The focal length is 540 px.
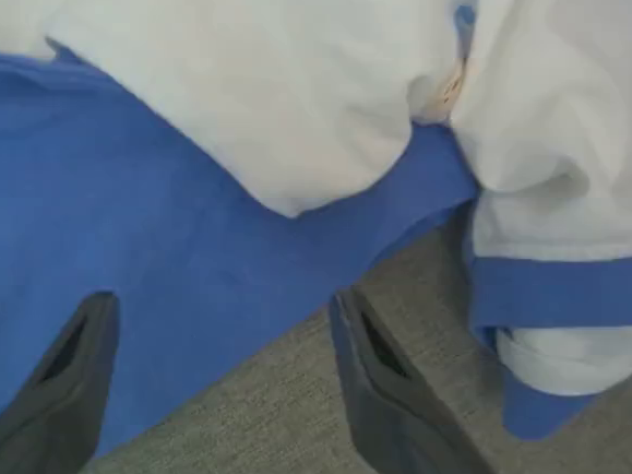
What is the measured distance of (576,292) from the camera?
0.148 meters

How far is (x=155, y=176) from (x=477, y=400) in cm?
12.3

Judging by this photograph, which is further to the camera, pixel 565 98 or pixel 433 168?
pixel 433 168

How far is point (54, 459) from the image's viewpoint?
67 mm

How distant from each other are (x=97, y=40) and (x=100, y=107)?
0.022 metres

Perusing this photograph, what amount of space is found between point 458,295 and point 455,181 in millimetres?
40

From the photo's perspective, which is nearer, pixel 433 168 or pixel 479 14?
pixel 479 14

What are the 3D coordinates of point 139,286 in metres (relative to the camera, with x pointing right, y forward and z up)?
(-0.050, 0.148, -0.014)

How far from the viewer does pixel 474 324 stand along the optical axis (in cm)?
16.8

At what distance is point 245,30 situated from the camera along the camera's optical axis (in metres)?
0.143

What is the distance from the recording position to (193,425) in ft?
0.494

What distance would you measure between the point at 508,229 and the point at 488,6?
6.2 centimetres

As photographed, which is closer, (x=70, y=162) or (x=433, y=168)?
(x=70, y=162)

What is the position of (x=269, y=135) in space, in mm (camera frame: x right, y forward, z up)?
(-13, 147, 27)

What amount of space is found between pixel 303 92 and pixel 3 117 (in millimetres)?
90

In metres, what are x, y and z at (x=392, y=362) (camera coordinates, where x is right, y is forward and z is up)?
(0.011, 0.086, -0.020)

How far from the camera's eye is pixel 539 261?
153mm

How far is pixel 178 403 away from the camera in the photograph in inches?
5.79

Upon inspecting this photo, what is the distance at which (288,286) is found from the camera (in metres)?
0.157

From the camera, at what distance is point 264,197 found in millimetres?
150

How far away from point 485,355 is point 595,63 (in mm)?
93
